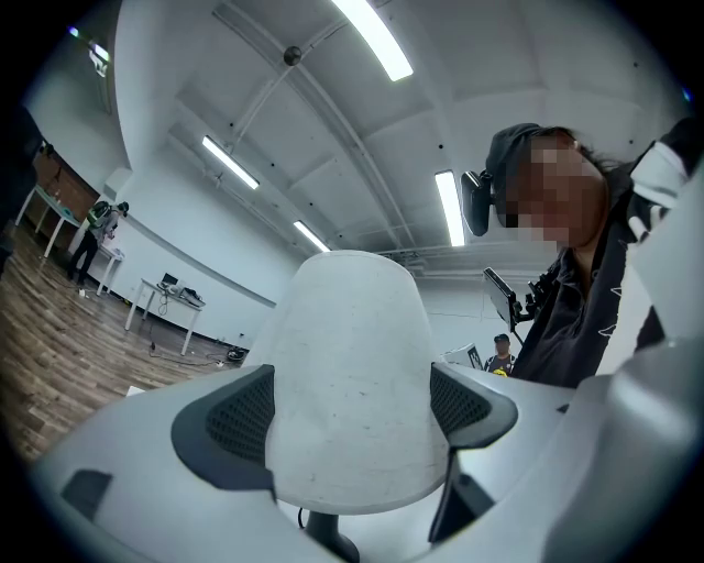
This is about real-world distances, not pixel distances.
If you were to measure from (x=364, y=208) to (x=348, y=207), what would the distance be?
0.349m

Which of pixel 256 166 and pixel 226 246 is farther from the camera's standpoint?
pixel 226 246

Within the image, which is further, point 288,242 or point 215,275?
point 288,242

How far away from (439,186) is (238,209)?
161.98 inches

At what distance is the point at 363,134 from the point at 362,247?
2696mm

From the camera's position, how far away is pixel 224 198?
2.993 meters

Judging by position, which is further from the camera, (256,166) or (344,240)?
(344,240)

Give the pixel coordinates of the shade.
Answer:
(353,374)

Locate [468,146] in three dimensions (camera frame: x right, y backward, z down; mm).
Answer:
(1566, -1636, -1890)

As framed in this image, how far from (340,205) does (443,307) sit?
3.008m

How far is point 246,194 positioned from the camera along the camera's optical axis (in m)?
3.058

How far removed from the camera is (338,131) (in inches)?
73.68

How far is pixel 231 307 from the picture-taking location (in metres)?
3.369

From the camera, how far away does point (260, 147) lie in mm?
2260

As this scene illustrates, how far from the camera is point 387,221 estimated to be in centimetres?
302.8

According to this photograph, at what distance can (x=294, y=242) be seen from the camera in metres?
4.157

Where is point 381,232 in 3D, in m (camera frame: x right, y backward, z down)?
(0.596, -3.606, -1.139)

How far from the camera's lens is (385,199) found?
2817 mm
